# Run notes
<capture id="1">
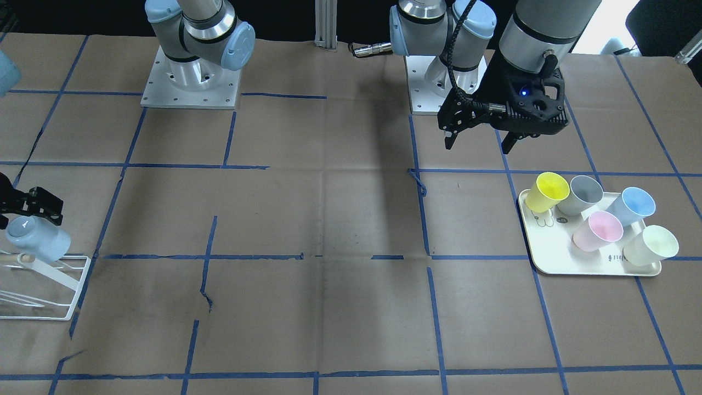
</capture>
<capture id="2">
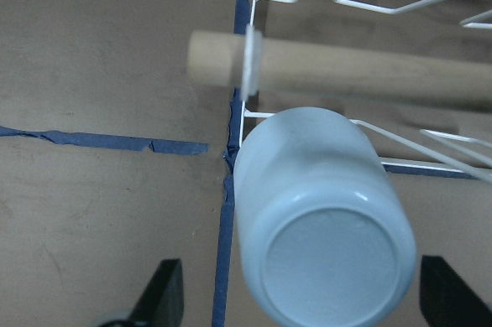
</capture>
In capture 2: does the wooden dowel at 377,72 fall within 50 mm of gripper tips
nope

